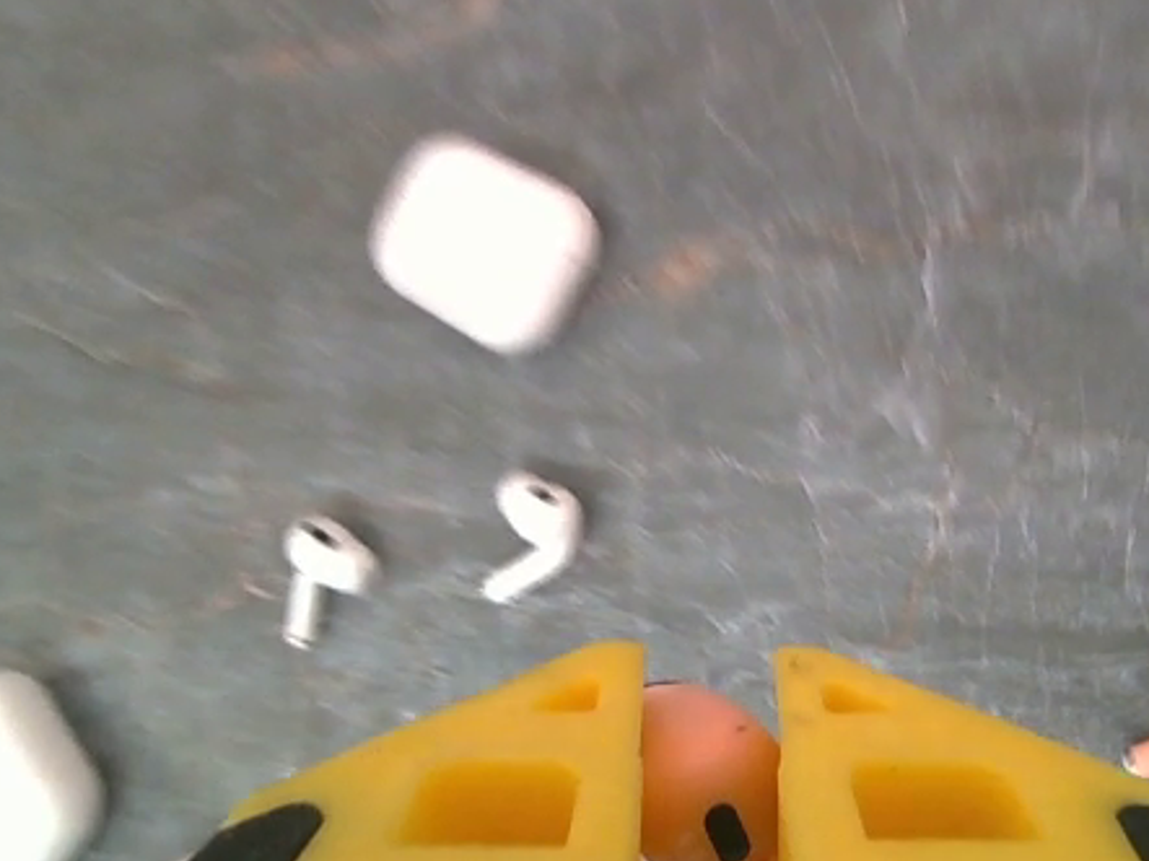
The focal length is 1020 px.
(1) dist the coral earbud at pixel (x=709, y=750) to the white case at pixel (x=483, y=242)? Use cm. Roughly is fine.
Solution: around 19 centimetres
(2) How far should the jaws open to grab the white case at pixel (x=483, y=242)? Use cm. Roughly is fine.
Solution: around 4 centimetres
(3) What's the distance from my viewpoint to the coral earbud at pixel (x=709, y=750)? Use cm. Roughly is fine.
Solution: around 8 centimetres
(4) distance from camera to the white case at pixel (x=483, y=242)? Use cm. Roughly is fine.
Solution: around 25 centimetres
